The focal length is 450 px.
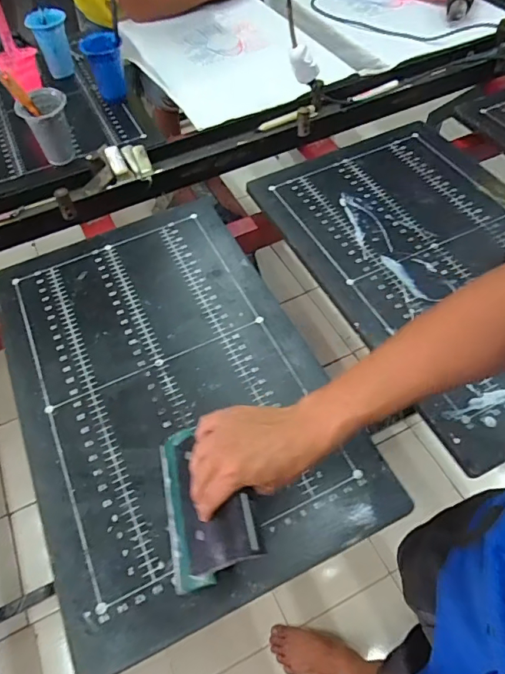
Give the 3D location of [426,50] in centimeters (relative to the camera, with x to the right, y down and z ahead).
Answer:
(42.0, -70.0, 111.3)

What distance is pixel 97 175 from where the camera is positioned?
814 millimetres

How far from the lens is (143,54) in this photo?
113.1 cm

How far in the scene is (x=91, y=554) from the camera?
1.624 feet

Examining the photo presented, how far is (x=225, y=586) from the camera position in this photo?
476 millimetres

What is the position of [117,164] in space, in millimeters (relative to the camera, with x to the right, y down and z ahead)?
(-260, -329, 826)

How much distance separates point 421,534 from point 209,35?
1.28 metres

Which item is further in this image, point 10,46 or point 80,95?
point 80,95

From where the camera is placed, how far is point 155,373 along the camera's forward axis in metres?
0.62

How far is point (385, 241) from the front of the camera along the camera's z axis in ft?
2.49

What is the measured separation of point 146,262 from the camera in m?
0.73

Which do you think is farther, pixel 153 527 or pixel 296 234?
pixel 296 234

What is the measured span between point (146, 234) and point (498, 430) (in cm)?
60.4

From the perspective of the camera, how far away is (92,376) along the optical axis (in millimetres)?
615

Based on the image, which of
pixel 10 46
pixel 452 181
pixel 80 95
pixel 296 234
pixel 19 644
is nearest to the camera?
pixel 296 234

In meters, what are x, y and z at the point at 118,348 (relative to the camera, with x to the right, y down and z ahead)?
(-0.200, 0.016, 0.644)

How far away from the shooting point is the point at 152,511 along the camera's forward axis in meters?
0.52

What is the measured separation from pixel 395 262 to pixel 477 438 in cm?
29.4

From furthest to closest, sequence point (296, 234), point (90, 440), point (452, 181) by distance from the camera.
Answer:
point (452, 181) > point (296, 234) > point (90, 440)

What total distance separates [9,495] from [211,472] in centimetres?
129.1

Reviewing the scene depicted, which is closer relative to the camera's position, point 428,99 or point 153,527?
point 153,527

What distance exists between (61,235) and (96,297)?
0.20m

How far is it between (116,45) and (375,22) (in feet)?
2.31
